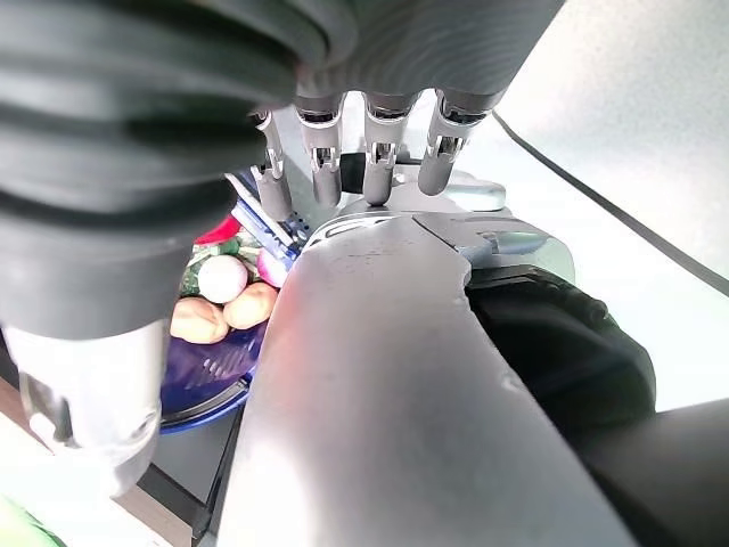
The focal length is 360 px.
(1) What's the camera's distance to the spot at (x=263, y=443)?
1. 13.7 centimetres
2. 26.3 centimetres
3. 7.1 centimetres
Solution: 3
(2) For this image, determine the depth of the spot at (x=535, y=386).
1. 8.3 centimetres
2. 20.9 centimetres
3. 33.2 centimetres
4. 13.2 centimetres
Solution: 1
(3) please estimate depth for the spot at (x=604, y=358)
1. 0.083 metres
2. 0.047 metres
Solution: 1
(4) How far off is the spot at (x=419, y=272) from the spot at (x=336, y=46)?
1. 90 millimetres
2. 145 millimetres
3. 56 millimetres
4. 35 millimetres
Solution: 3
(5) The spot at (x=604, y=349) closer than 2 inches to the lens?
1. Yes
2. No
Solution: 2
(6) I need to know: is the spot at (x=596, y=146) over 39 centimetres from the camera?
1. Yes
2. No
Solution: 1
